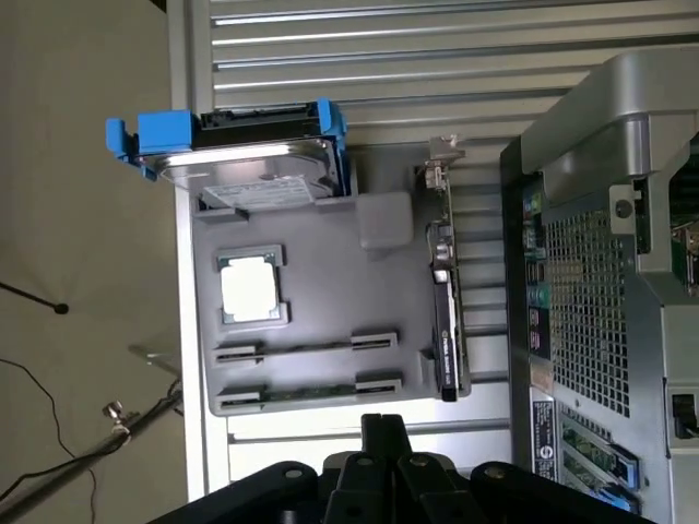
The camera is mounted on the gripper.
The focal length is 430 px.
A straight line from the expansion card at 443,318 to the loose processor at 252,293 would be 6 inches long.
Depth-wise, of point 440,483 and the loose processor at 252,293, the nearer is point 440,483.
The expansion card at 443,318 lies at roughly 11 inches from the camera.
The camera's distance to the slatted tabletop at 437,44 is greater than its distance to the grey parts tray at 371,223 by 6 inches.
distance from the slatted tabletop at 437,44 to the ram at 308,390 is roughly 12 inches
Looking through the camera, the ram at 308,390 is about 14 inches away.
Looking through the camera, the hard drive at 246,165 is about 9 inches away.
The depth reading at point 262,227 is 14 inches.
